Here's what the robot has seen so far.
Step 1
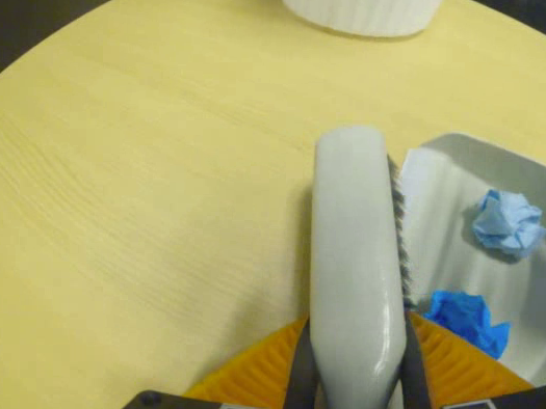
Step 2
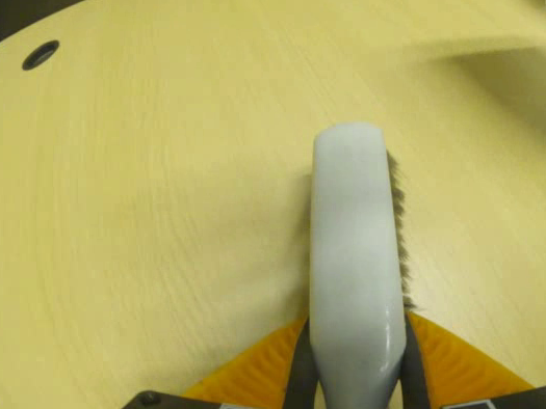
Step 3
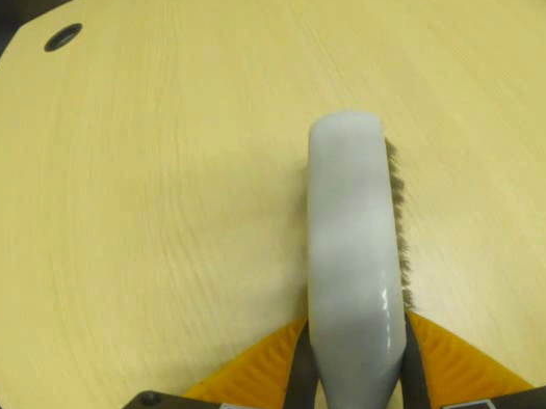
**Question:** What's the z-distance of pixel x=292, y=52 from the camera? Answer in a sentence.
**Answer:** It's roughly 290 mm from the lens.

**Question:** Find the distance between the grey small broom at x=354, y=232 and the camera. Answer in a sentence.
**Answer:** It's about 136 mm away.

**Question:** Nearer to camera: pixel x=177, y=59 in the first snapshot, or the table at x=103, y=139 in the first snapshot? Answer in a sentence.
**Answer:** The table at x=103, y=139 in the first snapshot is in front.

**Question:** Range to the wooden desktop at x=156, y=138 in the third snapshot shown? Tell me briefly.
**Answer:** About 275 mm from the camera.

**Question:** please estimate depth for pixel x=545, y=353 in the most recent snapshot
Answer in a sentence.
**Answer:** That's 158 mm.

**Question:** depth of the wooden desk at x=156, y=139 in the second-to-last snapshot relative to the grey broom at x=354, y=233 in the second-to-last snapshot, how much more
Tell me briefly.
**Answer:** Around 133 mm, I think.

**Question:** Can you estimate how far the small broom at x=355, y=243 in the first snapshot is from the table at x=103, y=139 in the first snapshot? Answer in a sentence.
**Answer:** I'd say 244 mm.

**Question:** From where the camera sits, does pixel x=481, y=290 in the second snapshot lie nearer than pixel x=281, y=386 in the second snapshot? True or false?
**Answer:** False

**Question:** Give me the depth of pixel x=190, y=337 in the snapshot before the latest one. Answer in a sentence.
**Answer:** Its depth is about 211 mm.

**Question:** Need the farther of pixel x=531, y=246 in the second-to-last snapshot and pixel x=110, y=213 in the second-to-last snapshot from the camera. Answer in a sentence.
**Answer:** It would be pixel x=110, y=213 in the second-to-last snapshot.

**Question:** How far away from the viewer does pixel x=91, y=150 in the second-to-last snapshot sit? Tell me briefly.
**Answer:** Looks like 281 mm.

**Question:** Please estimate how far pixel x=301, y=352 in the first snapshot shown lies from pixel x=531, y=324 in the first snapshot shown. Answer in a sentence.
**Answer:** The distance is about 178 mm.

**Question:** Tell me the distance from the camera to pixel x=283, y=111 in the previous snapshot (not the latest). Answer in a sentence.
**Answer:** It's about 270 mm away.

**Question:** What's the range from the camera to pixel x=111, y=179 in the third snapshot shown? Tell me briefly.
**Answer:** 269 mm from the camera.

